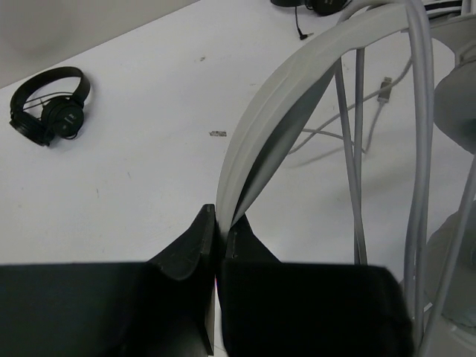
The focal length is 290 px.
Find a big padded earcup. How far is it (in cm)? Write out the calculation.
Position in the image: (63, 115)
Endpoints: (53, 131), (73, 101)
Apparent size = sqrt((73 - 53)^2 + (131 - 101)^2) = 36 px
True size ≈ 6.3 cm
Depth = focal length * true size / apparent size = 290 * 6.3 / 36 = 50.8 cm
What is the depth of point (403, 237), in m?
0.429
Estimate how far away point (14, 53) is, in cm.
56.4
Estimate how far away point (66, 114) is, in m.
0.521
